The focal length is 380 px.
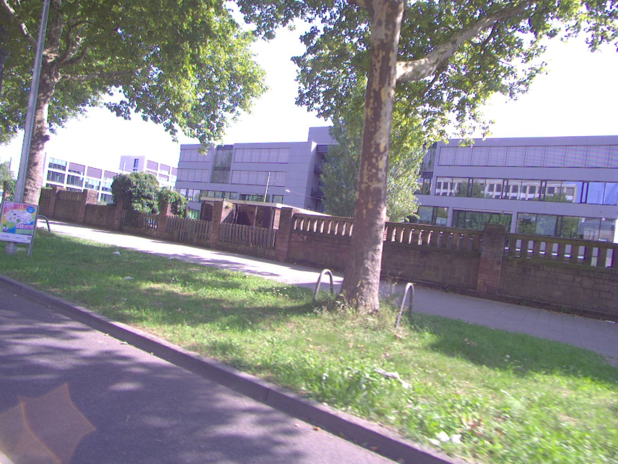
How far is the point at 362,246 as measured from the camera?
21.7 ft

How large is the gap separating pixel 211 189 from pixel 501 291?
6512 cm

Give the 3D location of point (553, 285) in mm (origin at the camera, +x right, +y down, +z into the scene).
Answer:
(8118, 1689, 12167)

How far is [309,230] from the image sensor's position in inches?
706

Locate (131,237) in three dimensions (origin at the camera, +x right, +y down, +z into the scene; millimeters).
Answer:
(-9946, 344, 22004)

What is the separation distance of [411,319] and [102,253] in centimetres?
1035

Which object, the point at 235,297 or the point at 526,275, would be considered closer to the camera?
the point at 235,297

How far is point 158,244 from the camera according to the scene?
19.7 metres

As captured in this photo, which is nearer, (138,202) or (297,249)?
(297,249)

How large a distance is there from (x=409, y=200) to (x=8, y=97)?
104 ft

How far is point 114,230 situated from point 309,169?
37720mm

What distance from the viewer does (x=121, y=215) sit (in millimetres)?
26229

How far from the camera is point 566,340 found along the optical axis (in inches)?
300

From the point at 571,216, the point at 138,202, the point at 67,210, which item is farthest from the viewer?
the point at 571,216

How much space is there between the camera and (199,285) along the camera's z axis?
8431 mm

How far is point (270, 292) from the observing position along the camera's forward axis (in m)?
8.61

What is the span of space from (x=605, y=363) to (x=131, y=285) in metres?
8.57

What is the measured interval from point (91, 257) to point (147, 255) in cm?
303

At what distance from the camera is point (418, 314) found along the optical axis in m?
8.21

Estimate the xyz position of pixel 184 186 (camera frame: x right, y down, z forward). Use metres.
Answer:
(-24.20, -8.48, 76.43)

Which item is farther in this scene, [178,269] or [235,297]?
[178,269]

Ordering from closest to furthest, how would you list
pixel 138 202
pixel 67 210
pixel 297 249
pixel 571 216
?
1. pixel 297 249
2. pixel 138 202
3. pixel 67 210
4. pixel 571 216

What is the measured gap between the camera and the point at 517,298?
1262cm
